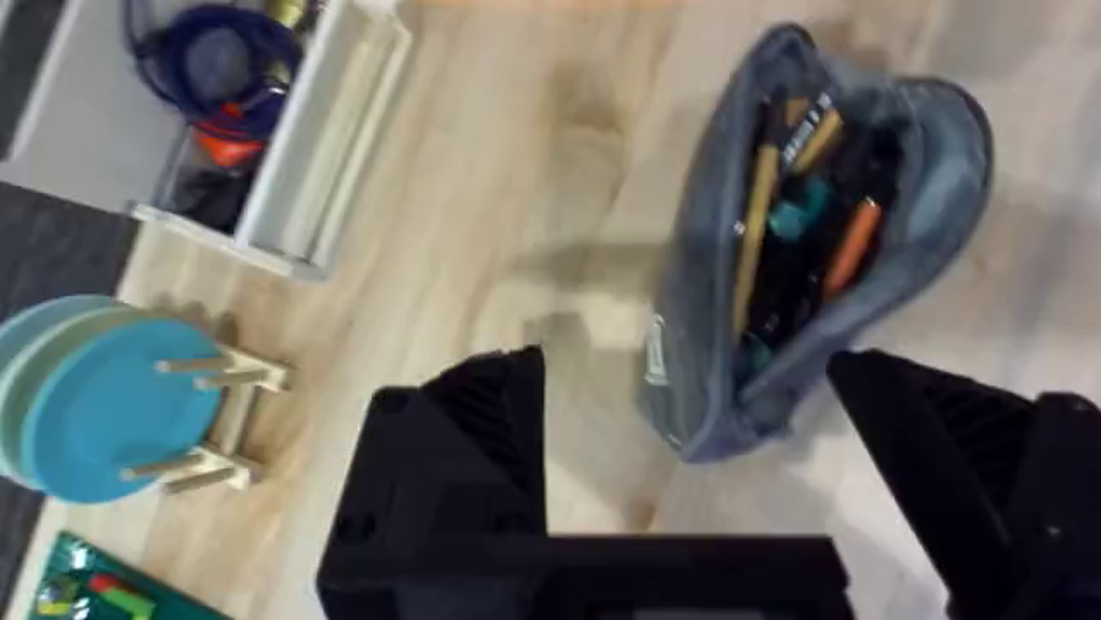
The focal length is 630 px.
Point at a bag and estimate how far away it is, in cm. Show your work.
Position in the image: (716, 414)
Edge pixels: (679, 220), (899, 302)
Apparent span = √((899 - 679)² + (302 - 220)²) = 235 px
Real span ≈ 10.5 cm
Distance = focal length · real span / apparent span = 630 · 10.5 / 235 = 28.1 cm
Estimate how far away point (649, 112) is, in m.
0.389
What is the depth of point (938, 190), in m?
0.296
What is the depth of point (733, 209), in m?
0.292
